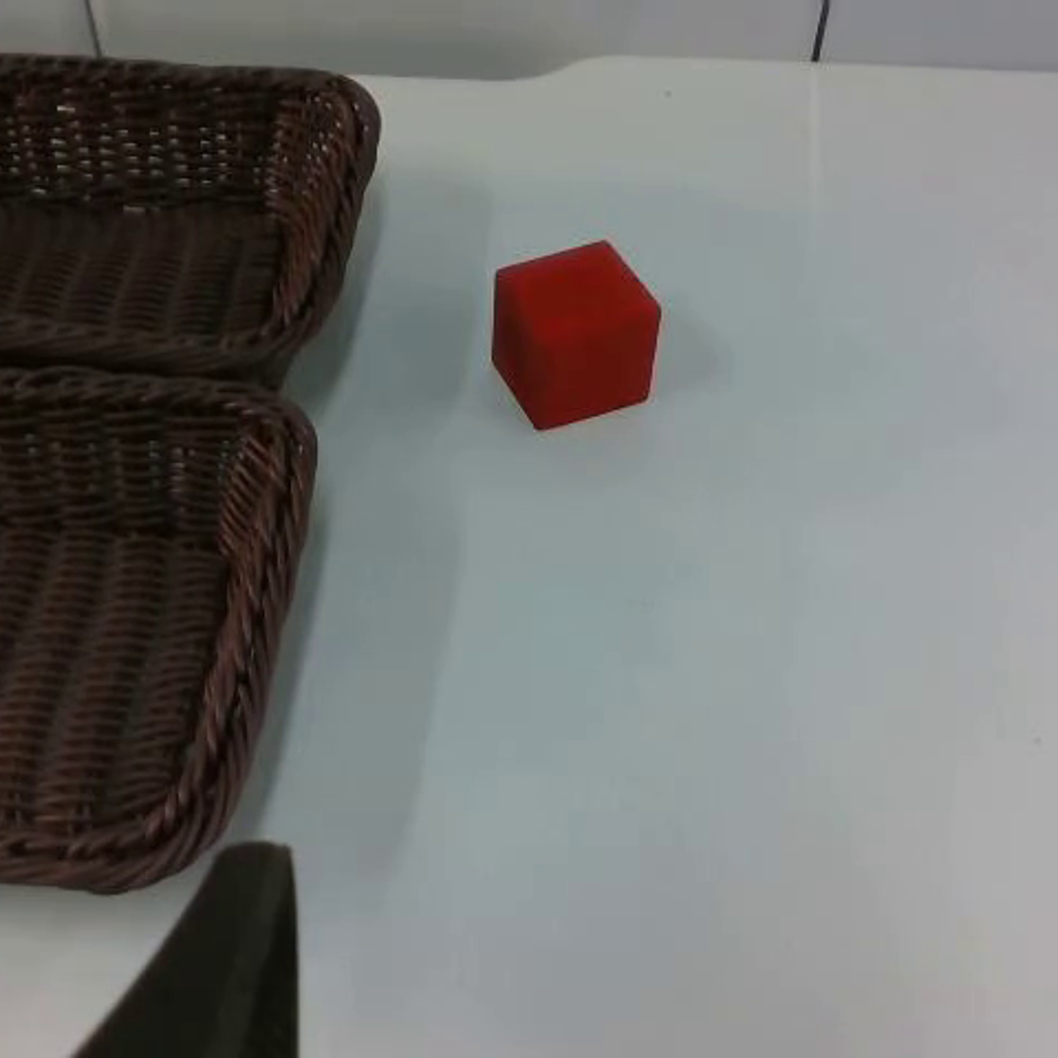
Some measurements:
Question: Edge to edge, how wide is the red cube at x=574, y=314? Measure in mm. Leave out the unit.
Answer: 71

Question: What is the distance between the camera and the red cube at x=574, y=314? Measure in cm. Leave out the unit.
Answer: 51.4

